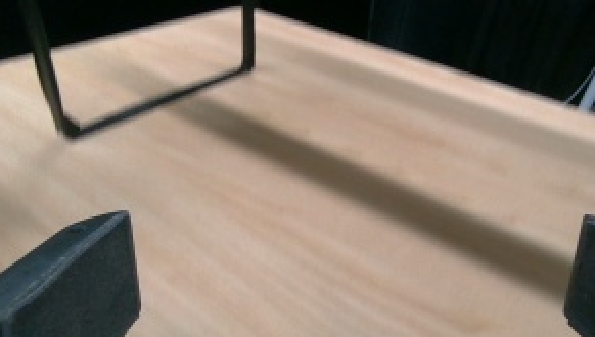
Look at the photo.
Question: Could you estimate how far the spot at x=56, y=94 is from the camera (millimetres)?
Answer: Maybe 307 millimeters.

Question: How much is the distance from the spot at x=56, y=94 to the spot at x=1, y=327 (millimetres)?
Answer: Approximately 291 millimeters.

Question: hey which is further back, the spot at x=469, y=152 or the spot at x=17, y=205
Answer: That would be the spot at x=469, y=152.

Question: Depth-wise, how much farther is the spot at x=501, y=31 than the spot at x=354, y=317 (millimetres)?
Answer: About 1692 millimeters.

